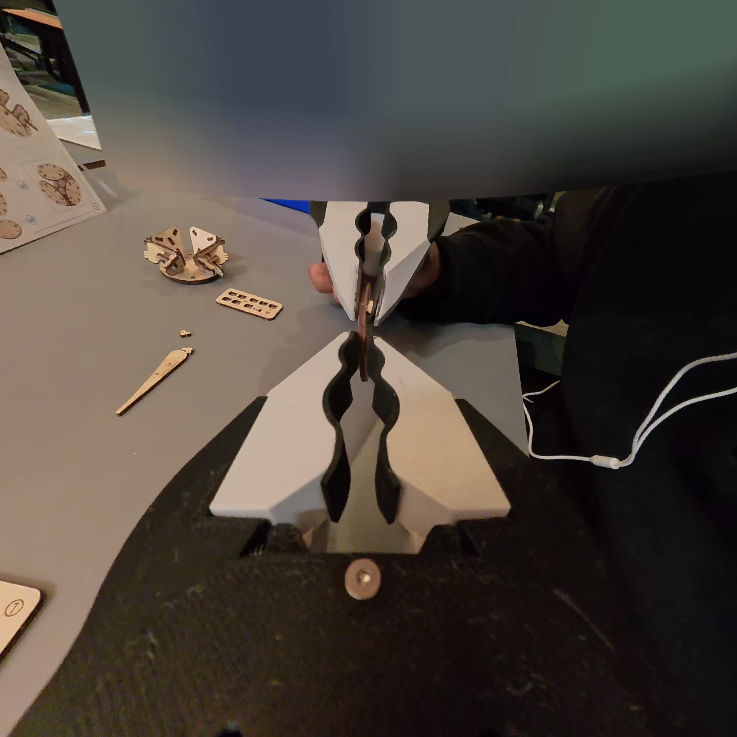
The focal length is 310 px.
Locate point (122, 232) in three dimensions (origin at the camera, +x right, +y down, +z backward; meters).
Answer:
(-0.257, -0.142, -0.324)

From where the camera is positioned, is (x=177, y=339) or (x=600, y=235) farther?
(x=600, y=235)

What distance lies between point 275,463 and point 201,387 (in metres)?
0.165

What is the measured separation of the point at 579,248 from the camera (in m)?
0.295

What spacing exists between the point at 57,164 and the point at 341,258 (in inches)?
13.94

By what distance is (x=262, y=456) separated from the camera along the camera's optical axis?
0.076 meters

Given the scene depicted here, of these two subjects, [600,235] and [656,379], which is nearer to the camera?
[656,379]

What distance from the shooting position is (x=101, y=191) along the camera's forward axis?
375mm

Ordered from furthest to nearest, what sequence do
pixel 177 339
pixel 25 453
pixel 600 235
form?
1. pixel 600 235
2. pixel 177 339
3. pixel 25 453

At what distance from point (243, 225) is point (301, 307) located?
0.178 meters

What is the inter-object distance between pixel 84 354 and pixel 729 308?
1.241ft

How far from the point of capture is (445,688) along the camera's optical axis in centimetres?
4.0

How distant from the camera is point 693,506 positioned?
14.4cm

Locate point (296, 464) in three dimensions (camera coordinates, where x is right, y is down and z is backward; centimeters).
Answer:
(-1.7, 2.3, -7.4)

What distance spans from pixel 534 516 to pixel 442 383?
20.1cm

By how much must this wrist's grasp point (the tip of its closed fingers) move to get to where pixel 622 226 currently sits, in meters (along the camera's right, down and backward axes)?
(0.175, -0.084, -0.061)

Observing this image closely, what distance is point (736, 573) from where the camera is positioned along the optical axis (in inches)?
4.98

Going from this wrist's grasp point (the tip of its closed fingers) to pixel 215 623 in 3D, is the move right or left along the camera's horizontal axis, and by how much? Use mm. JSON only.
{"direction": "left", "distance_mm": 22}

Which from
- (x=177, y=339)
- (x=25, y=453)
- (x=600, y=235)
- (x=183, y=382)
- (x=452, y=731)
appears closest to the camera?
(x=452, y=731)

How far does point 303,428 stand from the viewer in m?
0.084

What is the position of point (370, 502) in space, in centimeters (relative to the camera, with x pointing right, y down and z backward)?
(0.1, 7.8, -18.0)

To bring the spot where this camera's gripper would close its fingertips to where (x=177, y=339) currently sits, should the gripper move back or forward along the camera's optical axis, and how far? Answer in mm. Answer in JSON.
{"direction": "forward", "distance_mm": 85}

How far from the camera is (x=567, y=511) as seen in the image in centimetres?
6.6

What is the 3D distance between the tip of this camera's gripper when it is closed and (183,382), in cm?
14.1

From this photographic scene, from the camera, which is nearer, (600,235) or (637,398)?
(637,398)

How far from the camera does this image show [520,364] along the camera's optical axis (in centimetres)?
38.7

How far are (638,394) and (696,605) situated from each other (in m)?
0.102
